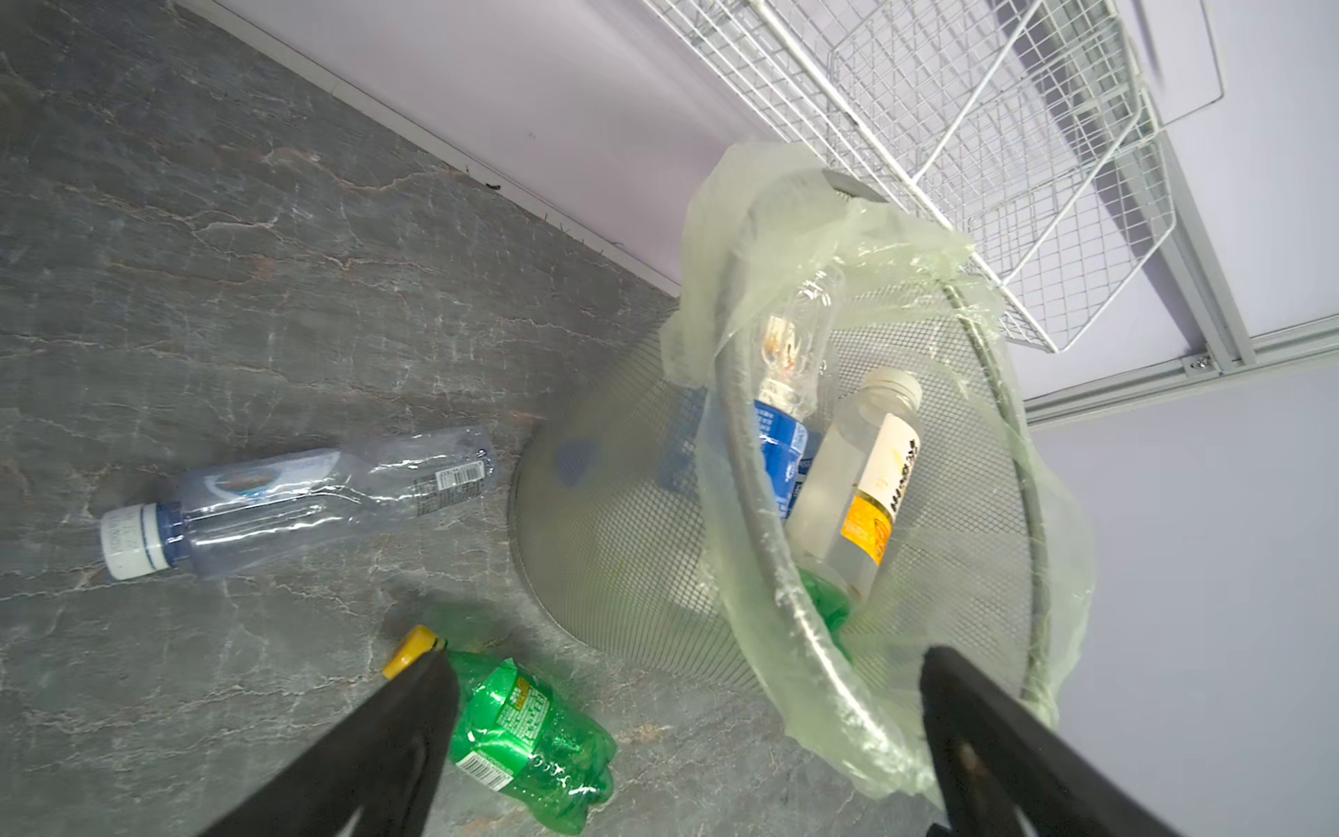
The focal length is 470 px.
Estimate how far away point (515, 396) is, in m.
0.40
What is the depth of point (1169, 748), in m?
0.53
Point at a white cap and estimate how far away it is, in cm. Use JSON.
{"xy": [132, 545], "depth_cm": 22.4}
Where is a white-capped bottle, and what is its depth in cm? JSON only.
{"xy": [839, 527], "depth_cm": 27.2}
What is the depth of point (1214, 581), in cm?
54.5
